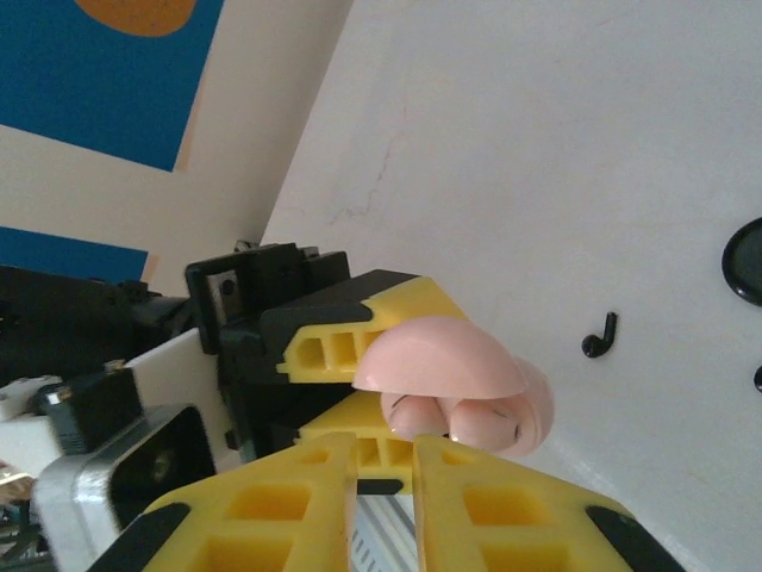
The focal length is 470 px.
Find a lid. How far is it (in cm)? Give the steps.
Location: (441, 358)
Edges: (366, 349), (517, 363)
Size in pixels = √((517 - 366)² + (363 - 349)²) = 152 px
Real size ≈ 4.6 cm
Depth = focal length · real size / size in pixels = 470 · 4.6 / 152 = 14.2 cm
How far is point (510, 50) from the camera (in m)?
0.394
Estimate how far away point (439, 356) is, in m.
0.136
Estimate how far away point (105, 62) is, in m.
0.542
